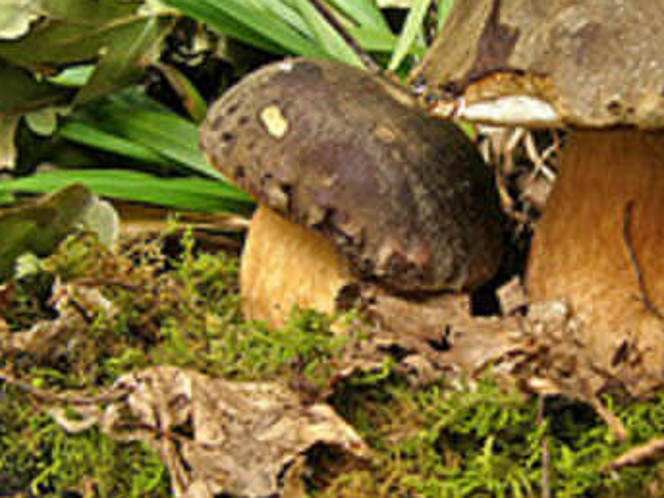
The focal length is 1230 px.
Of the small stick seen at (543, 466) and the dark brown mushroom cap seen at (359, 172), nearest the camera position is the small stick.
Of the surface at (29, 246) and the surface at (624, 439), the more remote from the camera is the surface at (29, 246).
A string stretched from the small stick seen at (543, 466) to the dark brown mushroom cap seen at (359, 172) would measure 3.6 inches.
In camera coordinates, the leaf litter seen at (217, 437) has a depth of 10.9 inches.
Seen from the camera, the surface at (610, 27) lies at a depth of 10.3 inches.
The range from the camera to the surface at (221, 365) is 12.3 inches.
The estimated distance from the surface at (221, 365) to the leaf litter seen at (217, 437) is 1.5 inches.
